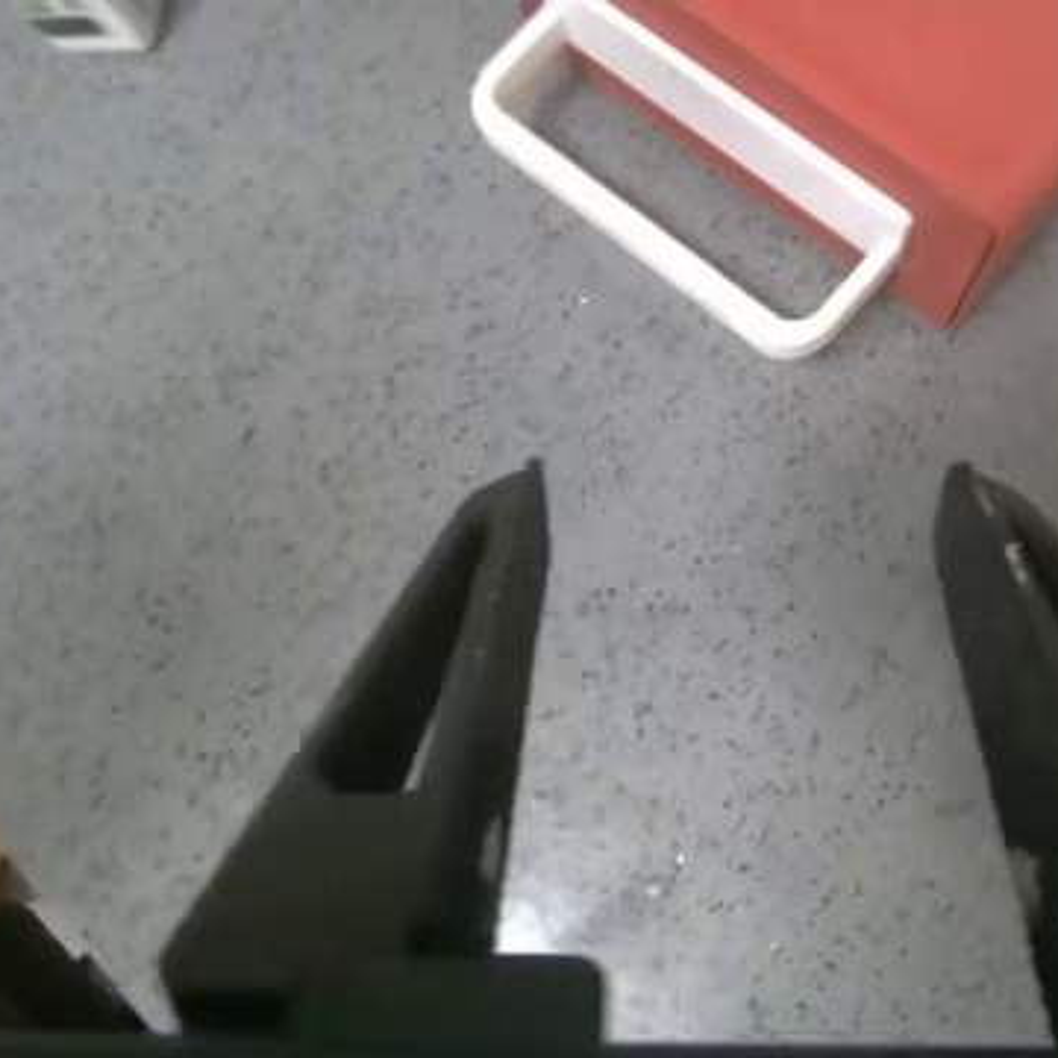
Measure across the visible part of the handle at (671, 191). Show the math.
Actual size ≈ 5.8 cm
Opposite edges: (628, 250), (741, 96)
Size in pixels = sqrt((741 - 628)^2 + (250 - 96)^2) = 191 px
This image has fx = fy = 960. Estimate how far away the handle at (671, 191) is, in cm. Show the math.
Depth = focal length * actual size / size in pixels = 960 * 5.8 / 191 = 29.2 cm
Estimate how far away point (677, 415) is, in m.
0.34
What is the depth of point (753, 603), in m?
0.32
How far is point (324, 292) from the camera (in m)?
0.36
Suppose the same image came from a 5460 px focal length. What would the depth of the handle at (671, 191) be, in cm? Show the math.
Depth = focal length * actual size / size in pixels = 5460 * 5.8 / 191 = 165.8 cm
